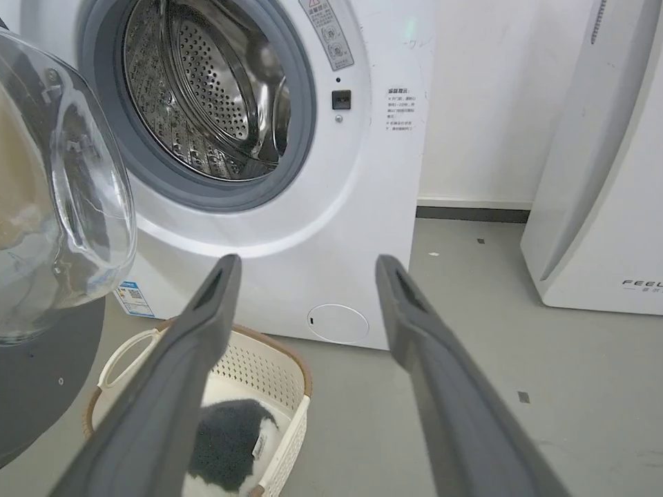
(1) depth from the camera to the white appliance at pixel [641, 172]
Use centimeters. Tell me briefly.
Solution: It's roughly 52.5 cm from the lens.
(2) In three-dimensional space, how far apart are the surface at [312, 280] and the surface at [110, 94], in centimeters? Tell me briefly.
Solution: They're about 42.0 cm apart.
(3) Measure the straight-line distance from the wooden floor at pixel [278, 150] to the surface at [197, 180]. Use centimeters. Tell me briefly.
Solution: There isn't a wooden floor in this view.
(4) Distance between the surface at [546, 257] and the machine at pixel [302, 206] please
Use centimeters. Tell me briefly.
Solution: Best guess: 54.1 cm.
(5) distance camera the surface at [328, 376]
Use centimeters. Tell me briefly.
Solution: It's about 64.6 cm away.
